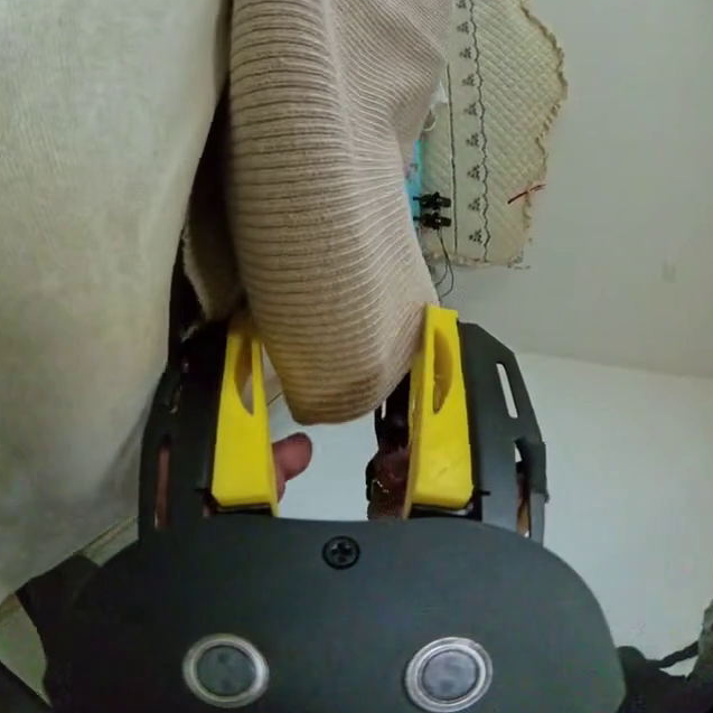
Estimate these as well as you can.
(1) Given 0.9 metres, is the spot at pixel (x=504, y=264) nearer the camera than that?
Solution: Nope.
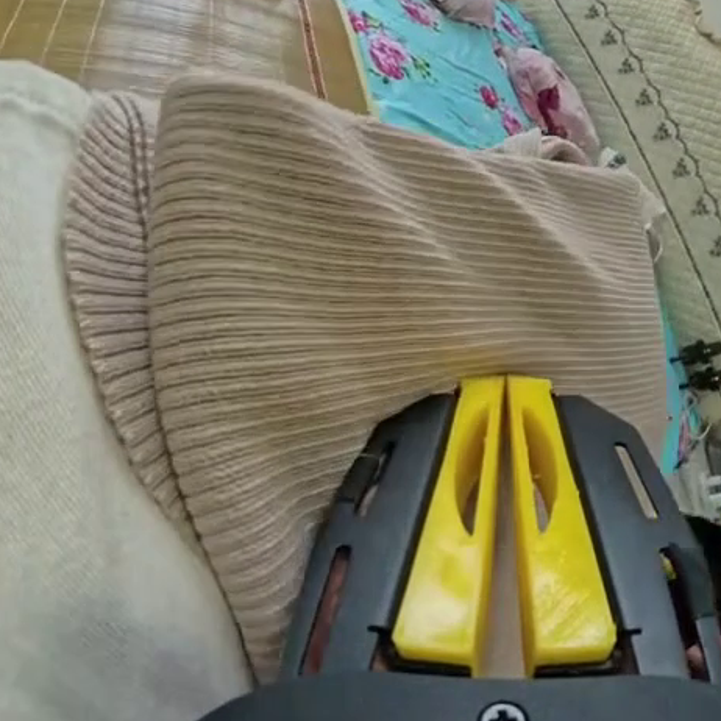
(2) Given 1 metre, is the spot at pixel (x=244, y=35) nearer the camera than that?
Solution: Yep.
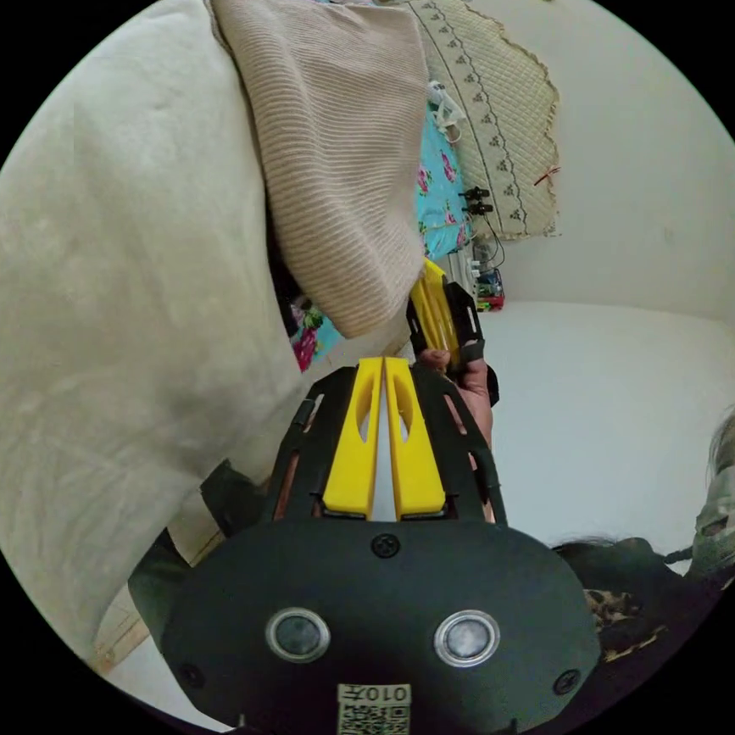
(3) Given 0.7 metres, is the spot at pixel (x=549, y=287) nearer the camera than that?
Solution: Nope.
